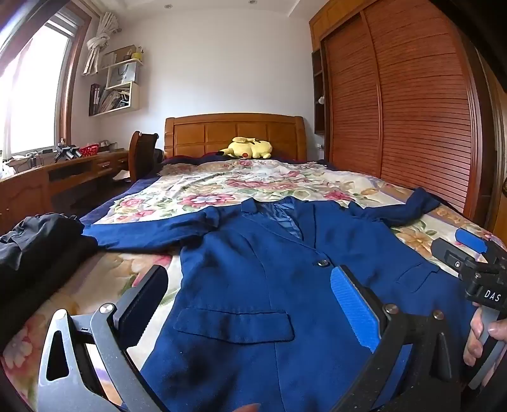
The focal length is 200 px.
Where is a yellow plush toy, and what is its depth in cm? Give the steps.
Position in the image: (245, 148)
Edge pixels: (228, 146), (271, 150)
Apparent size = √((271 − 228)² + (150 − 146)²) = 43 px
Physical size ≈ 38.4 cm
Distance = focal length × physical size ÷ apparent size = 200 × 38.4 ÷ 43 = 178.6 cm
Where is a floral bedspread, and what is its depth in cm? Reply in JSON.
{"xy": [183, 188], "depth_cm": 91.5}
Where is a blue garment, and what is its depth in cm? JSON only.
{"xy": [256, 326], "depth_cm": 19.1}
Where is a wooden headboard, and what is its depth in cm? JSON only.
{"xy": [199, 135], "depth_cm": 176.4}
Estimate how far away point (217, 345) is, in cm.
16.3
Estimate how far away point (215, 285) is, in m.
0.263
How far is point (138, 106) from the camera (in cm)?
161.1
